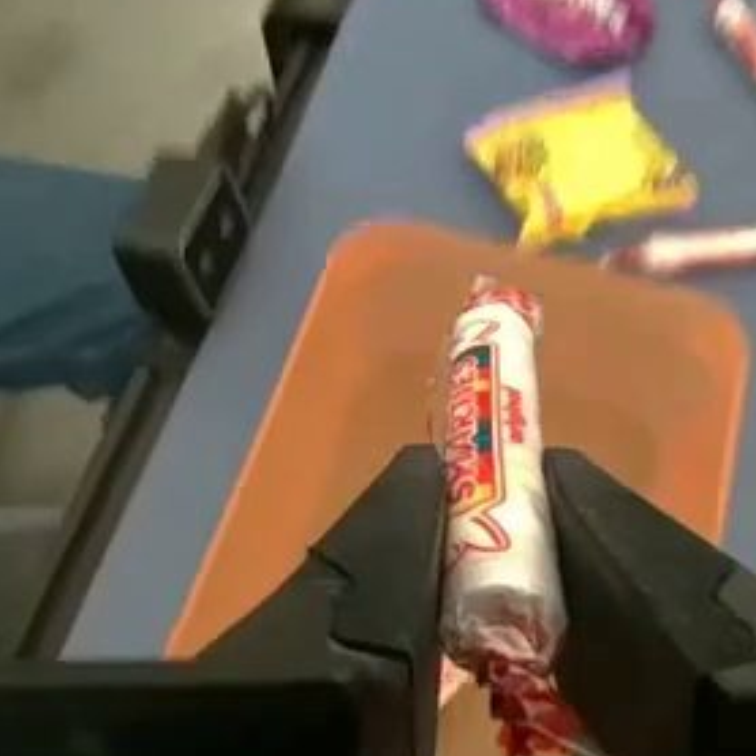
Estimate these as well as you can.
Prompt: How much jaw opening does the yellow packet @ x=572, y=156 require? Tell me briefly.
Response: Roughly 69 millimetres.

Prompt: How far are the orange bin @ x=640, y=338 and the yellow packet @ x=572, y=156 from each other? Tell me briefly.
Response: Around 99 millimetres, point to point.

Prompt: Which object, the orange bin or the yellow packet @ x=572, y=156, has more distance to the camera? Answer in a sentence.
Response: The yellow packet is more distant.

